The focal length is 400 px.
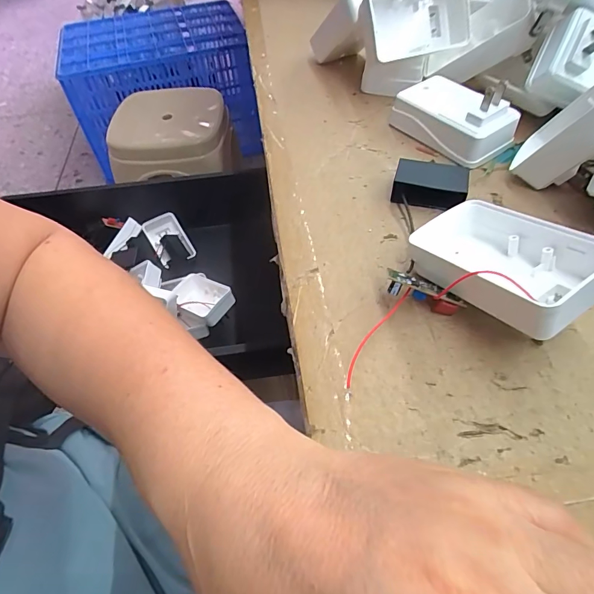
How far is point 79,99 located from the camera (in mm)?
1396

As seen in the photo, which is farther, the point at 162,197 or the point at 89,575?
the point at 162,197

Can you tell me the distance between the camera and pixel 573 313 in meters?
0.187

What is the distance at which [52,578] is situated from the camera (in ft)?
0.787

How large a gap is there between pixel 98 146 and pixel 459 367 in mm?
1645

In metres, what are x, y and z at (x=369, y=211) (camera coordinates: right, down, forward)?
(0.050, -0.059, 0.281)

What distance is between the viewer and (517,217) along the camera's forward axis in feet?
0.729

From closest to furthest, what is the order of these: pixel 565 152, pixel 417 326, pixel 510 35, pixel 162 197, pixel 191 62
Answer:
pixel 417 326 < pixel 565 152 < pixel 510 35 < pixel 162 197 < pixel 191 62

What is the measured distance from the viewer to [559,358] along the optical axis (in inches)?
8.16

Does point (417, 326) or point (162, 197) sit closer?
point (417, 326)

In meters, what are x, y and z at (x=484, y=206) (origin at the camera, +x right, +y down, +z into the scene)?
(0.109, -0.053, 0.236)

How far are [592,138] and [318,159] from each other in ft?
0.585

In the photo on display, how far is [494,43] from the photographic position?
324 mm

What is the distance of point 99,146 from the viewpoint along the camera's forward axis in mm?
1495

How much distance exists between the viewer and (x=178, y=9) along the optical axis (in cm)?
165.3

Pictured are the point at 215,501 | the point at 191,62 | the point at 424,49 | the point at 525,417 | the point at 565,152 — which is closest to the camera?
the point at 215,501

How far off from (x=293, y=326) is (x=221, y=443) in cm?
10.4

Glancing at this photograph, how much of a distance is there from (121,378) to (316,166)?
21.9cm

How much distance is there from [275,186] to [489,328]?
6.89 inches

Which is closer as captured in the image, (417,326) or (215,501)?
(215,501)

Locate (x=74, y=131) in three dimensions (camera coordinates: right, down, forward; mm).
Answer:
(-1064, -793, 1931)

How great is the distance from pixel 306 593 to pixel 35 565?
231mm

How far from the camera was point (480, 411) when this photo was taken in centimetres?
19.3
